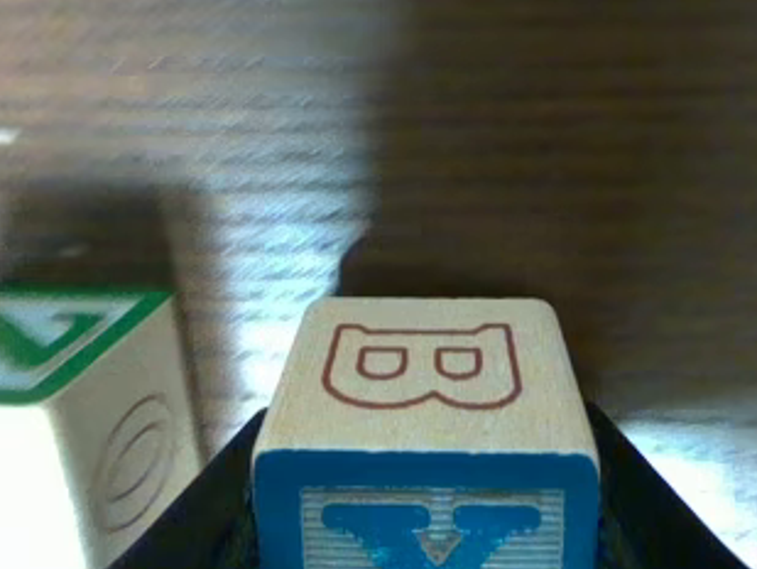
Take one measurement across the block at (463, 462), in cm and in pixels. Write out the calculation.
Real size ≈ 3.2 cm
Edge pixels: (253, 462), (596, 462)
Apparent size = 596 − 253 = 343 px
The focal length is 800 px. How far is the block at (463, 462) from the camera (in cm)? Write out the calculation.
Distance from the camera = focal length × real size ÷ apparent size = 800 × 3.2 ÷ 343 = 7.5 cm
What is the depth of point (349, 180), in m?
0.10
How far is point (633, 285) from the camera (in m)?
0.09
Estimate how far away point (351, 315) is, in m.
0.10
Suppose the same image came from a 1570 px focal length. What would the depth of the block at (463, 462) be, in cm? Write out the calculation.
Distance from the camera = focal length × real size ÷ apparent size = 1570 × 3.2 ÷ 343 = 14.6 cm
